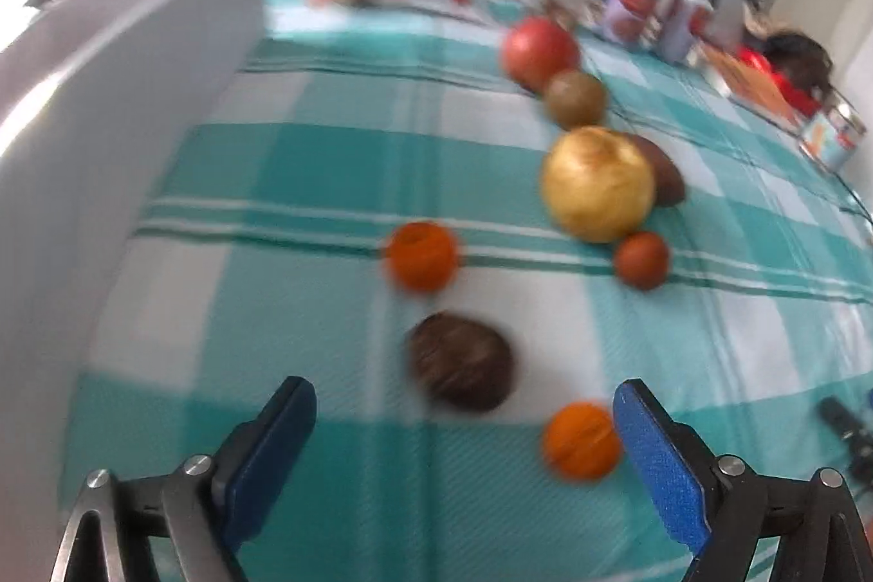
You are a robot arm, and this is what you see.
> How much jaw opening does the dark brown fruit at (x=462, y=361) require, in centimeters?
4.2 centimeters
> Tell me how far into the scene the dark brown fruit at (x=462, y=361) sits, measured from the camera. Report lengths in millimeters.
141 millimeters
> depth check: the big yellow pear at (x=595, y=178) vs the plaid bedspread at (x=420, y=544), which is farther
the big yellow pear
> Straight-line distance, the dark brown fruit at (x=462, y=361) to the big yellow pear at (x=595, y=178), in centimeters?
11.1 centimeters
